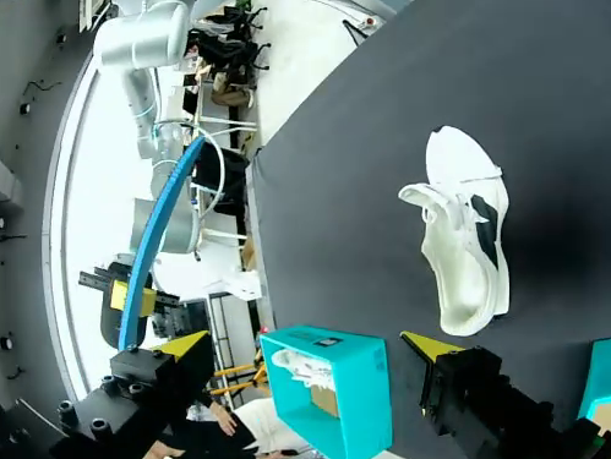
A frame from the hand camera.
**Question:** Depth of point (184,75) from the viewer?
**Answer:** roughly 2964 millimetres

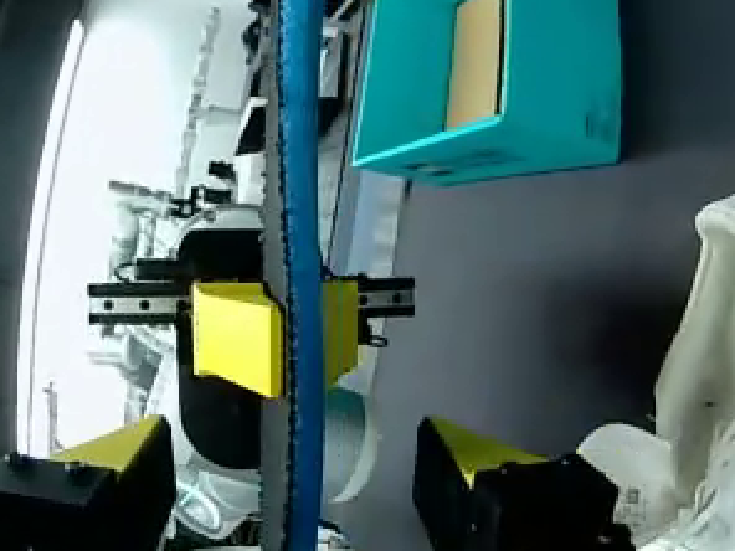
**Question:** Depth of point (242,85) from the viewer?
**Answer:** roughly 4420 millimetres

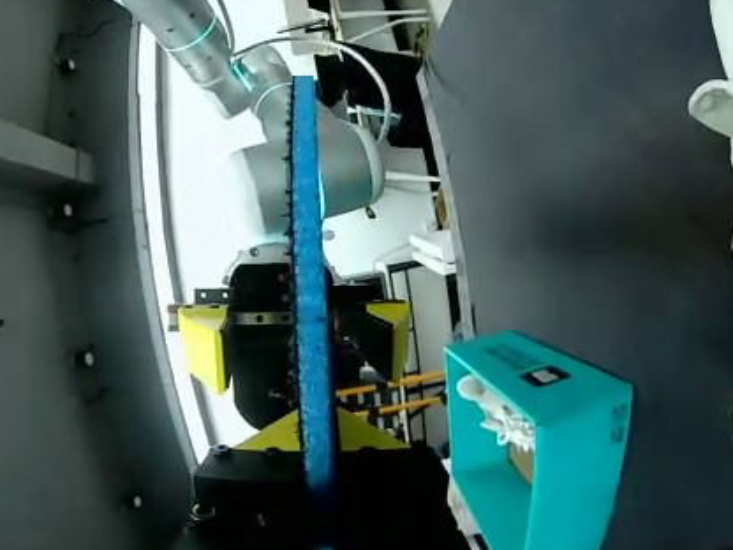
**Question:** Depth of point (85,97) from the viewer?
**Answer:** roughly 2484 millimetres

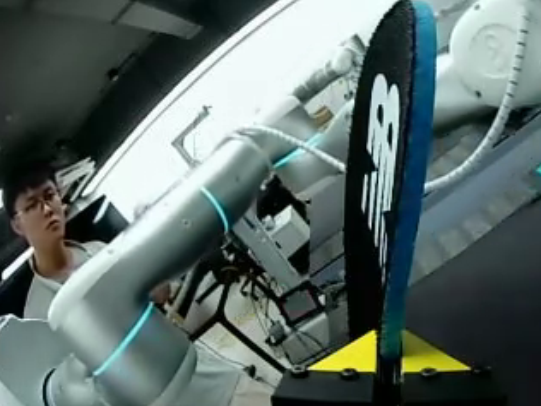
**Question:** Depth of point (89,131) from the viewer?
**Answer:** roughly 5239 millimetres

